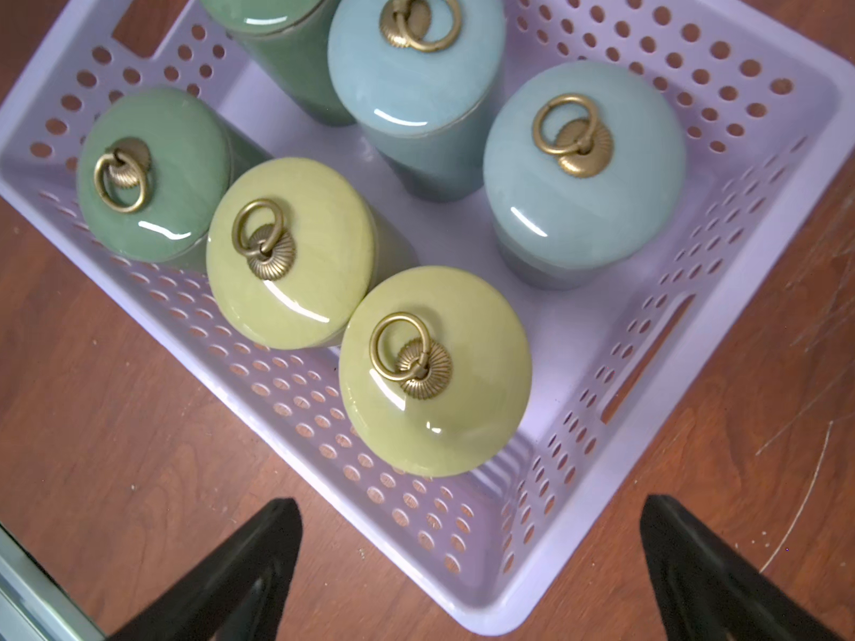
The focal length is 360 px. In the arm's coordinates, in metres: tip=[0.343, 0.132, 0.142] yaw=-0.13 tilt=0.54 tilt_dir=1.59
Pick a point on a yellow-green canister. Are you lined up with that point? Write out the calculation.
Yellow-green canister: at (435, 371)
Going straight down, the gripper lands at: (485, 468)
Gap right in the picture ≈ -0.017 m
Gap up in the picture ≈ 0.034 m
Picture right, in the arm's axes = (cos(yaw), sin(yaw)) = (cos(-0.13), sin(-0.13)) = (0.992, -0.130)
Picture up, in the arm's axes = (-sin(yaw), cos(yaw)) = (0.130, 0.992)
Move = gap right × picture right + gap up × picture up = -0.017 × (0.992, -0.130) + 0.034 × (0.130, 0.992) = (-0.012, 0.036) m
New position = tip + move = (0.343, 0.132) + (-0.012, 0.036) = (0.331, 0.168) m
Distance to move = √((-0.012)² + 0.036²) = 0.038 m
Lined up (within 0.02 m)? 0.038 ≥ 0.02, so no
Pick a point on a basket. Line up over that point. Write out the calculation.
Basket: at (320, 411)
Going straight down, the gripper lands at: (485, 468)
Gap right in the picture ≈ -0.087 m
Gap up in the picture ≈ 0.011 m
Picture right, in the arm's axes = (cos(yaw), sin(yaw)) = (cos(-0.13), sin(-0.13)) = (0.992, -0.130)
Picture up, in the arm's axes = (-sin(yaw), cos(yaw)) = (0.130, 0.992)
Move = gap right × picture right + gap up × picture up = -0.087 × (0.992, -0.130) + 0.011 × (0.130, 0.992) = (-0.085, 0.022) m
New position = tip + move = (0.343, 0.132) + (-0.085, 0.022) = (0.258, 0.154) m
Distance to move = √((-0.085)² + 0.022²) = 0.088 m
Lined up before the move (within 0.02 m)? 0.088 ≥ 0.02, so no
